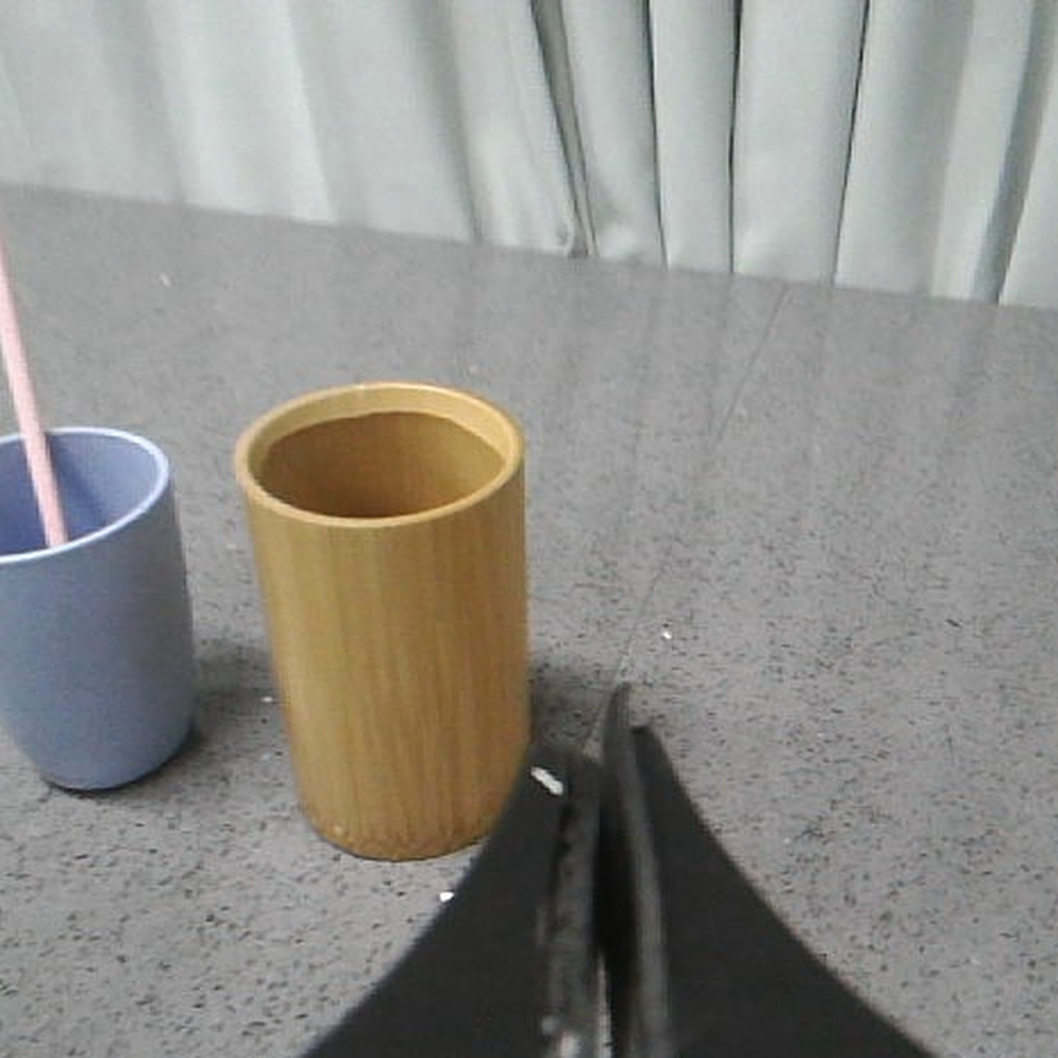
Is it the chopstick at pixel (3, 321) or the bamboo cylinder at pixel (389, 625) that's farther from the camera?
chopstick
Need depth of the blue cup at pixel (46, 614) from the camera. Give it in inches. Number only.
12.9
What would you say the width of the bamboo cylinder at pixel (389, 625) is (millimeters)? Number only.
77
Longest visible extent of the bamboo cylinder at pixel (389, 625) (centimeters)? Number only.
15.2
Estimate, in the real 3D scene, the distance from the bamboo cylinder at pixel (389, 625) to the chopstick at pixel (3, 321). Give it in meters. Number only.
0.173
